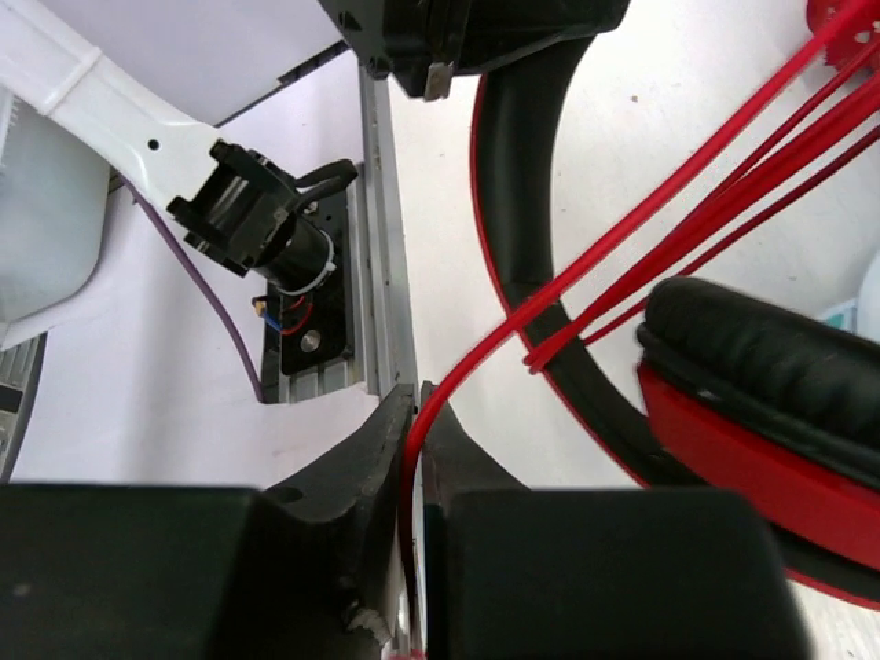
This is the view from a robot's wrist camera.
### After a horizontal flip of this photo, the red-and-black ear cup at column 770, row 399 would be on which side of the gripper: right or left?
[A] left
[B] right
[A] left

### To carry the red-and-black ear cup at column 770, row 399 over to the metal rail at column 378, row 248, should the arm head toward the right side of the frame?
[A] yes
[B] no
[B] no

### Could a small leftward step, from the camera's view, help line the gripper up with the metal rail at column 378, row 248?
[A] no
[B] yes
[B] yes

